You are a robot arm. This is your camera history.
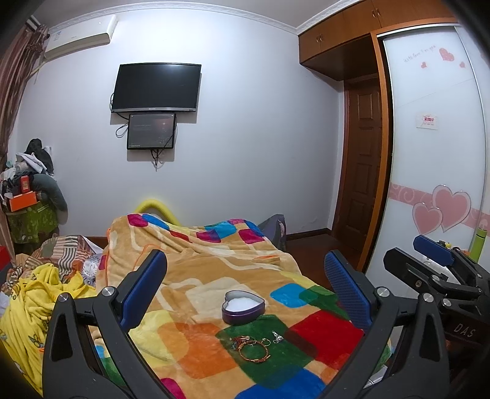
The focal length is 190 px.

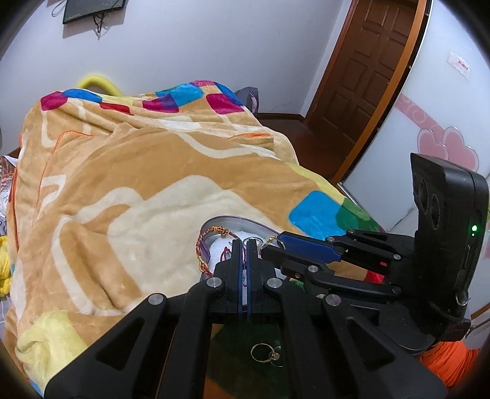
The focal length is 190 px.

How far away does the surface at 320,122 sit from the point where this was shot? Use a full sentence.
The surface at 320,122 lies at roughly 6.1 feet from the camera.

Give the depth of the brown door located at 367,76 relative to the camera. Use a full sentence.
The brown door located at 367,76 is at a depth of 3.9 feet.

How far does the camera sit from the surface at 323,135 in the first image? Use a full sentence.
The camera is separated from the surface at 323,135 in the first image by 6.6 feet.

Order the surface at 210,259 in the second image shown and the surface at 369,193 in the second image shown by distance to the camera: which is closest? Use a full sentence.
Out of the surface at 210,259 in the second image shown and the surface at 369,193 in the second image shown, closest to the camera is the surface at 210,259 in the second image shown.

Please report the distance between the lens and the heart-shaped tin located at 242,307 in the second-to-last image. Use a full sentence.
The distance from the camera to the heart-shaped tin located at 242,307 in the second-to-last image is 1.3 feet.

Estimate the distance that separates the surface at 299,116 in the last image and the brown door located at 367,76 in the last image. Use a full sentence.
From the surface at 299,116 in the last image to the brown door located at 367,76 in the last image it is 3.3 feet.

